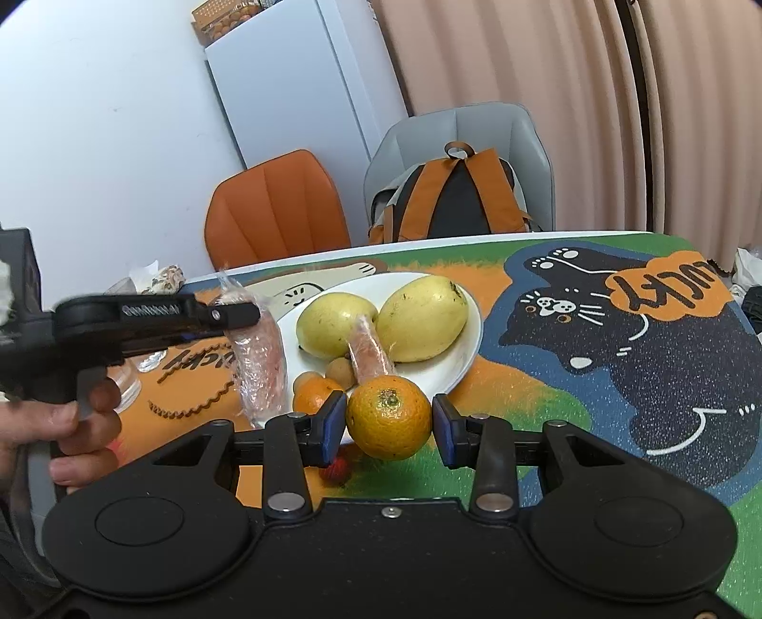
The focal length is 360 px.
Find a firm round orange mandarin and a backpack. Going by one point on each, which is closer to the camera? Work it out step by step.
Firm round orange mandarin: at (387, 411), depth ≈ 12.8 cm
Backpack: at (451, 196), depth ≈ 70.5 cm
Comparison: 12.8 < 70.5
Closer: firm round orange mandarin
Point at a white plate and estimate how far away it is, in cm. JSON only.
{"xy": [422, 373], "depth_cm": 28.0}
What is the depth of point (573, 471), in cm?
6.4
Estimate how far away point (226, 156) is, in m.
1.12
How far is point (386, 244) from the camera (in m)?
0.54
